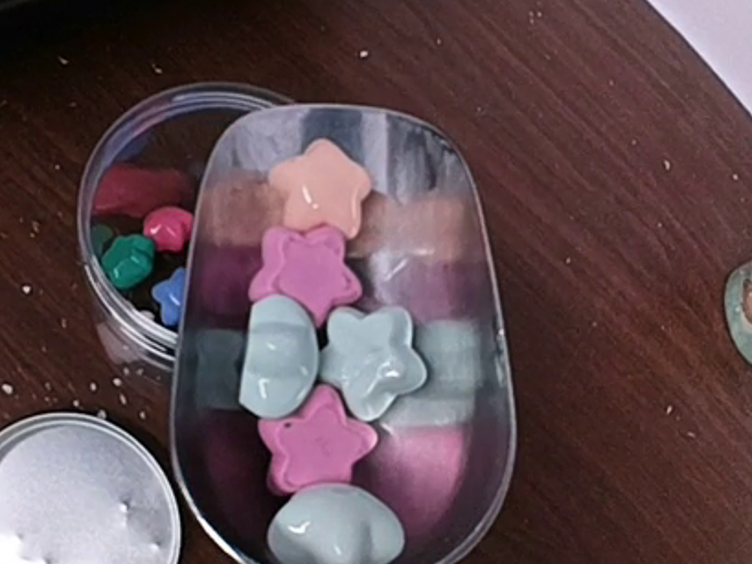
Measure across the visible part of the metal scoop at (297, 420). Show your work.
Real span ~ 5.6 cm
Edges: (173, 420), (513, 420)
Span in the image = 513 - 173 = 340 px
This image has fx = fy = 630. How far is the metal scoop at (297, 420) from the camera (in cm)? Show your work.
Distance from the camera = focal length * real span / span in the image = 630 * 5.6 / 340 = 10.4 cm
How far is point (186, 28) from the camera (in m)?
0.298
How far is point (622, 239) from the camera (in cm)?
34.8
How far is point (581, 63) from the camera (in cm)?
38.9
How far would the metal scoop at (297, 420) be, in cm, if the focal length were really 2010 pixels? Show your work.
Distance from the camera = focal length * real span / span in the image = 2010 * 5.6 / 340 = 33.1 cm
